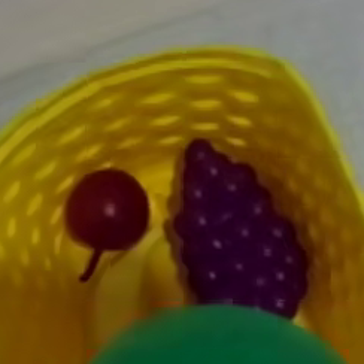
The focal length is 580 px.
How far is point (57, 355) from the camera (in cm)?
31.8
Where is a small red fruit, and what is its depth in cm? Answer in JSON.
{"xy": [109, 208], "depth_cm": 35.0}
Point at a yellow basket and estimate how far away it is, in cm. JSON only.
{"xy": [3, 191], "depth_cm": 31.5}
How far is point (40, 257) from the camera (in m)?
0.345
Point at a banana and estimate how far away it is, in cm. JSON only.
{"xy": [128, 288], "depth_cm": 37.1}
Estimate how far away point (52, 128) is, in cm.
31.8
